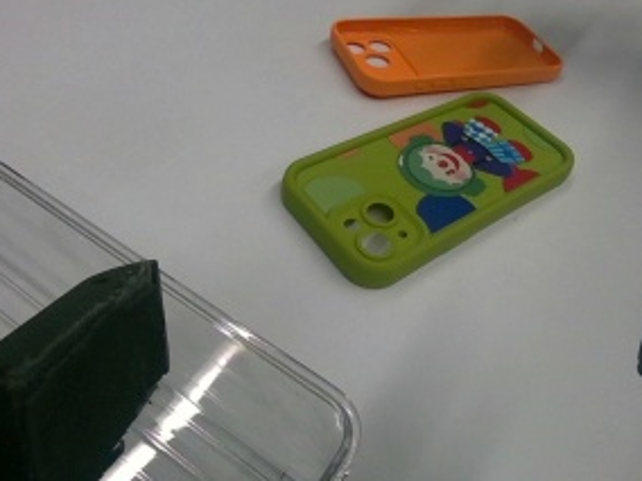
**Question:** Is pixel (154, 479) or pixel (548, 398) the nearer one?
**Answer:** Pixel (154, 479)

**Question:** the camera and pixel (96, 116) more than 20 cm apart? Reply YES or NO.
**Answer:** YES

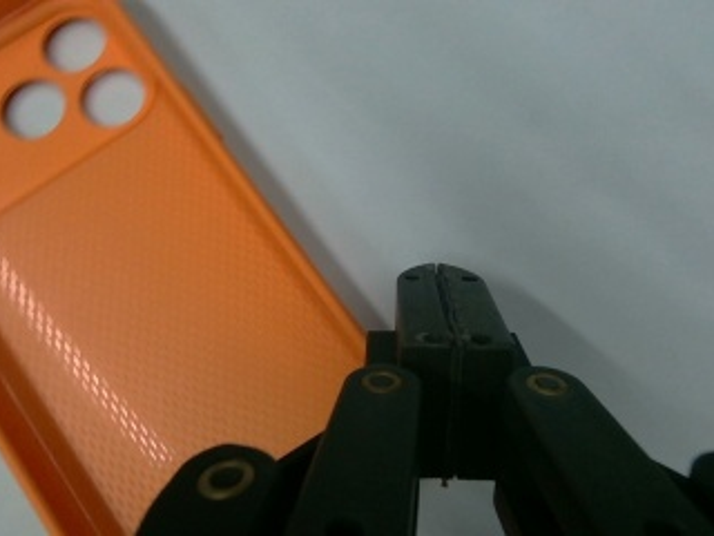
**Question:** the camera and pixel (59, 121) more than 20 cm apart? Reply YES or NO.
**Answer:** NO

